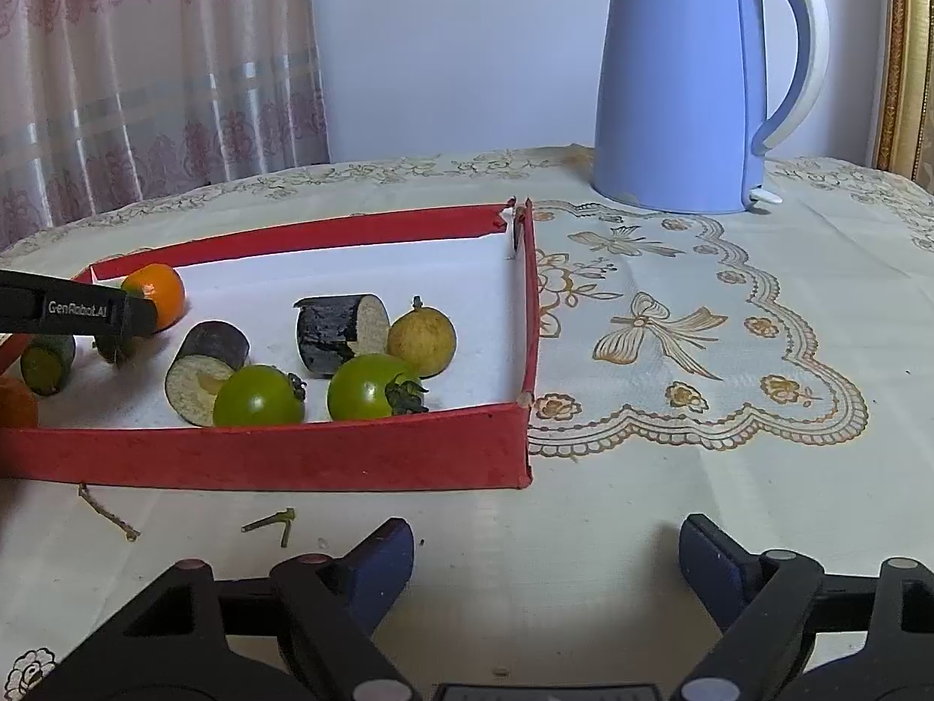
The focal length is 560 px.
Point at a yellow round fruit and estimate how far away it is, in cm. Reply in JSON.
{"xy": [421, 344], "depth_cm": 21.9}
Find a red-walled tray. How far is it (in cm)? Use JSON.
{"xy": [252, 454], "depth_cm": 16.3}
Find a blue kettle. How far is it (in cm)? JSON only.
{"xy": [694, 76], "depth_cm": 36.9}
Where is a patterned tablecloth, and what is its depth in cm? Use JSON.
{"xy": [777, 496], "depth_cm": 17.8}
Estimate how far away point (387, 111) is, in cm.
113.3
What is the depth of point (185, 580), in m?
0.075
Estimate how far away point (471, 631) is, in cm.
14.0
